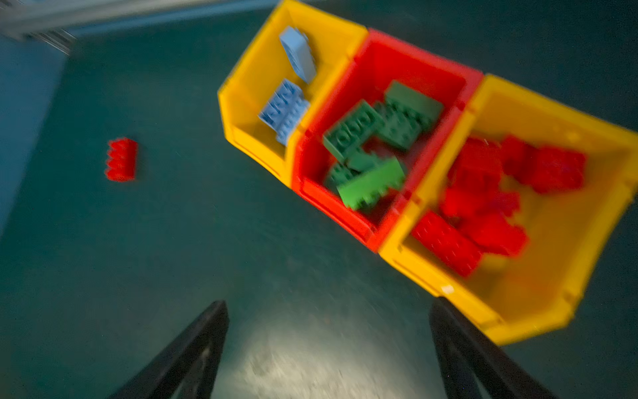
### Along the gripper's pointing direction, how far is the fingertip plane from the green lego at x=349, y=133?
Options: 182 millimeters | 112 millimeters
182 millimeters

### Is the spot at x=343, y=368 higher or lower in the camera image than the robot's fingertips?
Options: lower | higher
lower

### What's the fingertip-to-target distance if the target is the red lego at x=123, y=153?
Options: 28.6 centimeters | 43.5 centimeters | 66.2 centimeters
43.5 centimeters

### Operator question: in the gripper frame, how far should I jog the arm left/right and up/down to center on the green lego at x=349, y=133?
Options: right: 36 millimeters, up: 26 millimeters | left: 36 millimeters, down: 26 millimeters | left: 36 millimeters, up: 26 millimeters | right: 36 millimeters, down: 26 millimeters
right: 36 millimeters, up: 26 millimeters

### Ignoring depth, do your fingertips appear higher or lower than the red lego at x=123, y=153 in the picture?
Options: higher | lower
lower

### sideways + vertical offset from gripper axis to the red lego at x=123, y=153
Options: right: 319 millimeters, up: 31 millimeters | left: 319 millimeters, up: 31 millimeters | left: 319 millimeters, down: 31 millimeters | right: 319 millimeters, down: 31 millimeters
left: 319 millimeters, down: 31 millimeters

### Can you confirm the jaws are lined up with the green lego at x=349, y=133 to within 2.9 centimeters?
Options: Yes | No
No

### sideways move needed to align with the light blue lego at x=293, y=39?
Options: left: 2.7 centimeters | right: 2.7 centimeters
left: 2.7 centimeters

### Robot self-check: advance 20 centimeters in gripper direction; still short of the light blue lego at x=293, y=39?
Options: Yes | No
Yes

